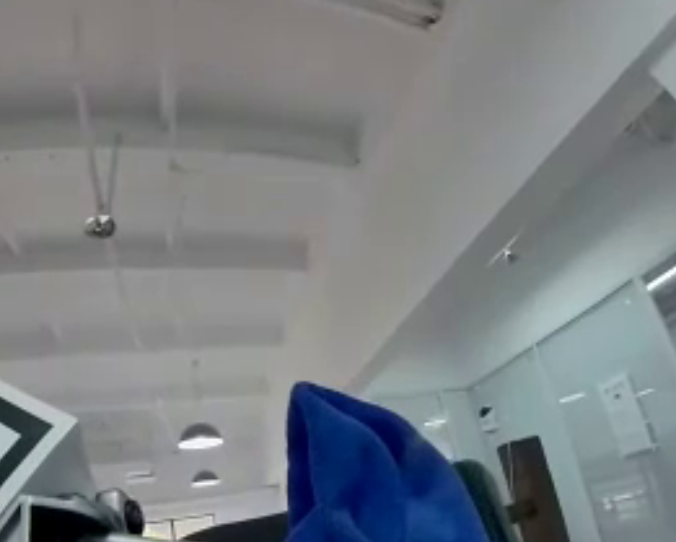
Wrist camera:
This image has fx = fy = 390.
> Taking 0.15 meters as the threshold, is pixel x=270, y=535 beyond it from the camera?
Yes
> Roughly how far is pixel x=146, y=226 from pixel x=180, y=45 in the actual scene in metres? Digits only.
1.60
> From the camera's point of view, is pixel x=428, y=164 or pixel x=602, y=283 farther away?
pixel x=602, y=283
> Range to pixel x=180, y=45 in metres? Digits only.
2.26
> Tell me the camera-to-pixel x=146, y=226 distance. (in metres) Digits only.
3.34
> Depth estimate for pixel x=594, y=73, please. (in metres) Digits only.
1.19
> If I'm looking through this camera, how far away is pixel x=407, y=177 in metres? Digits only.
2.38
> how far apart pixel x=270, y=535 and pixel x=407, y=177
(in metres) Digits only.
2.30
